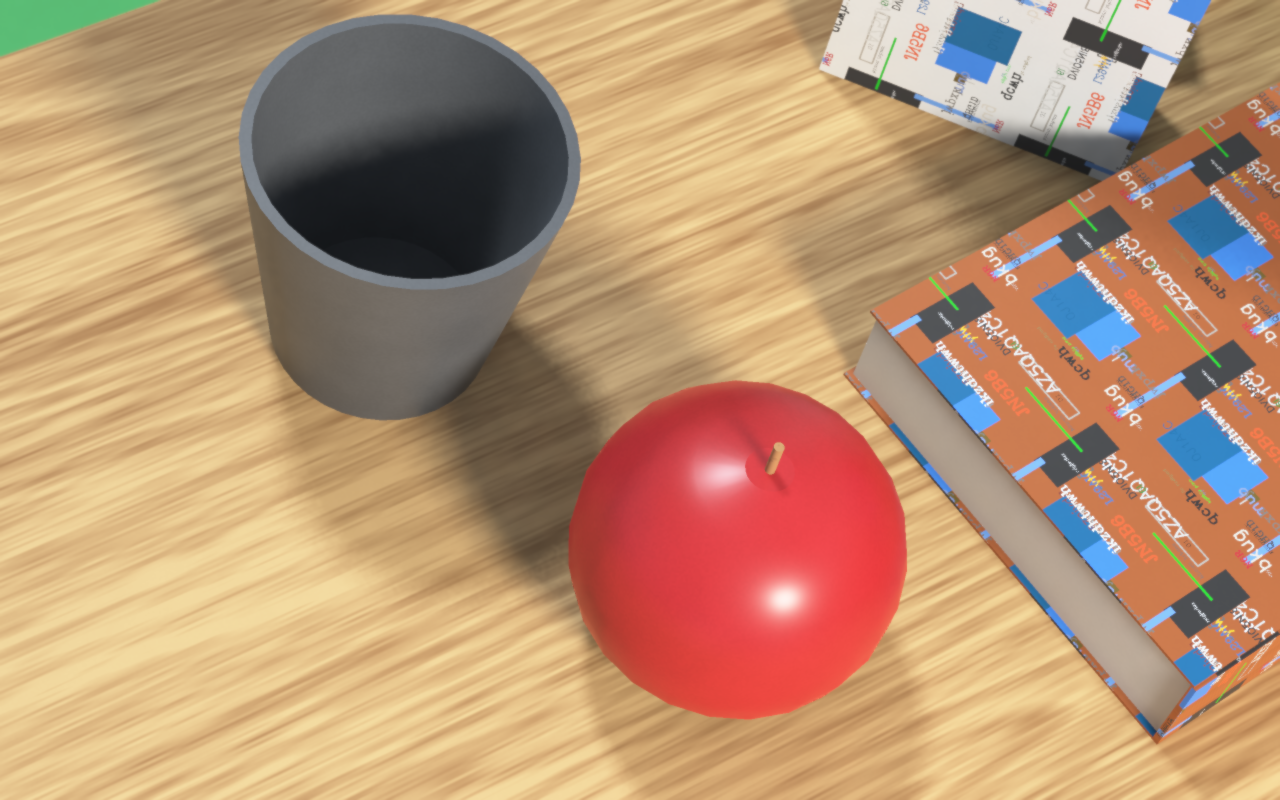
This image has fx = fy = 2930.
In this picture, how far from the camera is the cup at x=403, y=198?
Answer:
~76.9 cm
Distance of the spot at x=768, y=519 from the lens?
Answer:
~67.1 cm
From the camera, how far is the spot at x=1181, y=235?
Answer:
~79.2 cm
